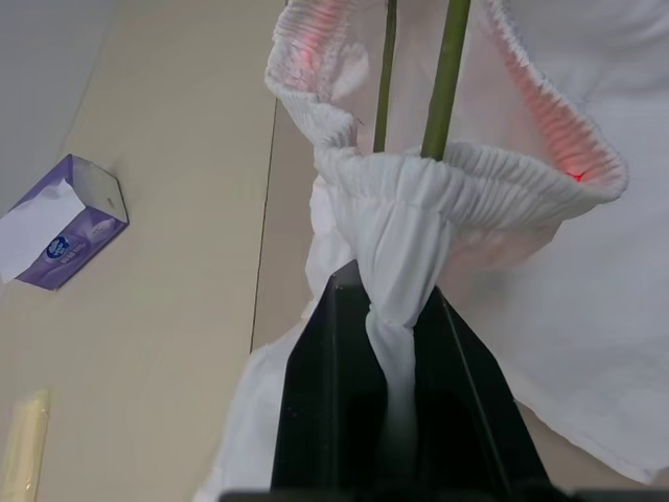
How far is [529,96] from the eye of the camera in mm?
95

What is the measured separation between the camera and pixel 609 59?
0.845ft

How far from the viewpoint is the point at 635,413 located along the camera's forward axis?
183 mm

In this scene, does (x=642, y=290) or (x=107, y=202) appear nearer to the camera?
(x=642, y=290)

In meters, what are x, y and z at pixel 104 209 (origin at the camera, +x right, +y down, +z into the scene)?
(-0.232, -0.040, 0.408)

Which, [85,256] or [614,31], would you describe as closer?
[614,31]

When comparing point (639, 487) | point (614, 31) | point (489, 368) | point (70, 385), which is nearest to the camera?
point (489, 368)

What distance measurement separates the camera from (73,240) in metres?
0.403

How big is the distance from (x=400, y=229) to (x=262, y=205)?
11.80 inches

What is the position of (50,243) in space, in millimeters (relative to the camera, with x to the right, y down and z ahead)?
(-275, -6, 392)

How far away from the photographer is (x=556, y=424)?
0.193 metres

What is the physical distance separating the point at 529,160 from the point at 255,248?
279 millimetres

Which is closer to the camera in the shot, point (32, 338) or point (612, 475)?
point (612, 475)

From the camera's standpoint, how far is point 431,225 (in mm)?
64

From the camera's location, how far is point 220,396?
281 mm

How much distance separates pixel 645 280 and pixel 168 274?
346 millimetres

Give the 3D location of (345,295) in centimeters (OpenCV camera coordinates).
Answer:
(0.2, 0.7, 6.7)

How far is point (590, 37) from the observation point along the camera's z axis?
0.271 metres

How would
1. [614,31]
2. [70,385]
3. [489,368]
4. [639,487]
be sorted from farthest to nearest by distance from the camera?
[70,385], [614,31], [639,487], [489,368]

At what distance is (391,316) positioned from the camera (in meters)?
0.063

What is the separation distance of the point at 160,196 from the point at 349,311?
0.412 m

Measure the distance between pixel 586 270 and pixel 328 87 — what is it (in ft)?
0.559
